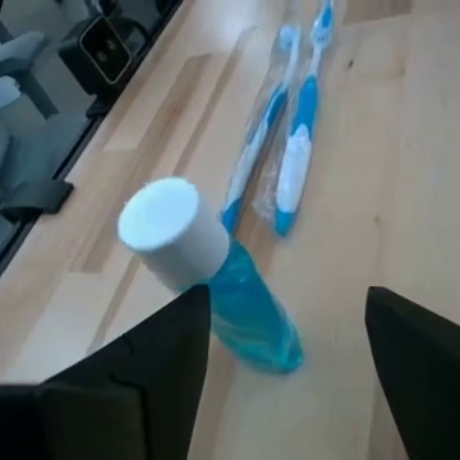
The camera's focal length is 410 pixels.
(1) How long is a straight line from the fingertips to the white cap at pixel (175, 235)? Reply in plain English.
Solution: The white cap at pixel (175, 235) is 36 millimeters away.
